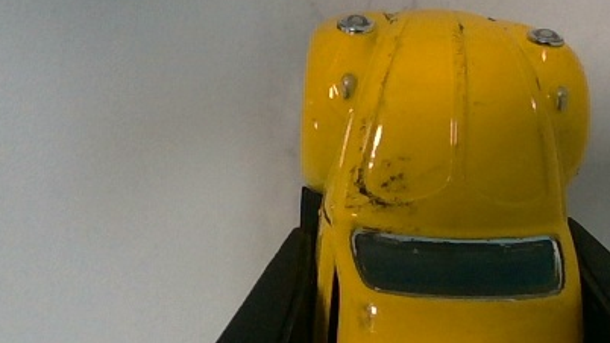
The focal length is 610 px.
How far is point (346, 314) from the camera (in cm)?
7.4
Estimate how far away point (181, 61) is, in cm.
11.1
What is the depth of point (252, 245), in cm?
11.1
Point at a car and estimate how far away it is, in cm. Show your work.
Location: (446, 117)
Edge pixels: (317, 237), (569, 237)
Size in the image = 569 - 317 = 252 px
True size ~ 3.5 cm
Depth = focal length * true size / size in the image = 610 * 3.5 / 252 = 8.5 cm
